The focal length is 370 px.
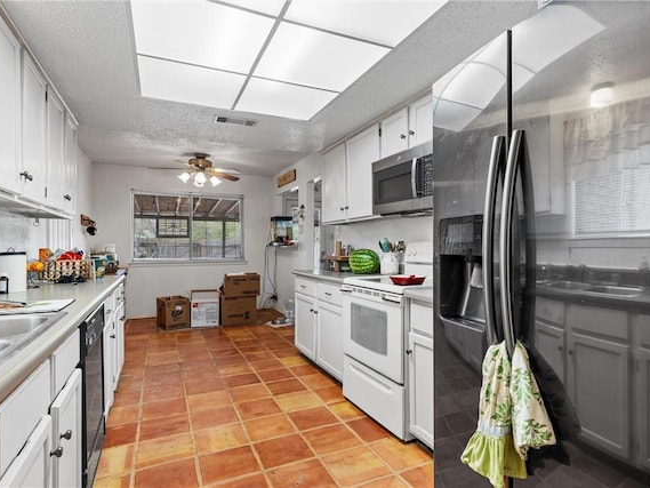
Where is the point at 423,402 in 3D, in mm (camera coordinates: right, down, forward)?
(541, 871, 2008)

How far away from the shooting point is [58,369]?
4.10ft

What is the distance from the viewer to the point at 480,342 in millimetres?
1152

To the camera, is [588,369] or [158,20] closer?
[588,369]

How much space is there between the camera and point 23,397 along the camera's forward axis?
36.8 inches

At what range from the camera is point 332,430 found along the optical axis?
2.34m

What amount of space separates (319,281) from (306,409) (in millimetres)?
1125

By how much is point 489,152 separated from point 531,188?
0.70 feet

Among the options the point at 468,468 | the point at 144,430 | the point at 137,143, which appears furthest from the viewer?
the point at 137,143

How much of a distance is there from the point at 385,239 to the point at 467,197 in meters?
2.07

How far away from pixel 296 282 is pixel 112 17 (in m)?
2.74

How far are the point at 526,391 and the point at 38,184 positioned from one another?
2.64m

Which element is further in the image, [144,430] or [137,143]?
[137,143]

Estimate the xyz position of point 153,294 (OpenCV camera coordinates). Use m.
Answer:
(-2.61, 0.77, 5.70)

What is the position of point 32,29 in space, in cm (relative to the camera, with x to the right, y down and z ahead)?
(-146, -108, 189)

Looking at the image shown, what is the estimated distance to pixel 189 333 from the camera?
4.85m

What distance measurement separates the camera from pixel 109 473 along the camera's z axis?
191 cm

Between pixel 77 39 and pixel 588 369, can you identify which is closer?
pixel 588 369

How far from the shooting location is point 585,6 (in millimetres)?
842

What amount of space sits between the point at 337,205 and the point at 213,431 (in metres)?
2.35

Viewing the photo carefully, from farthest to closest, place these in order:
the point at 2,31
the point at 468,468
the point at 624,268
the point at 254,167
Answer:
the point at 254,167, the point at 2,31, the point at 468,468, the point at 624,268

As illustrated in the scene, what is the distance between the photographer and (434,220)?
141cm

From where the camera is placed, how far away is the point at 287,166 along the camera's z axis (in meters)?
5.68
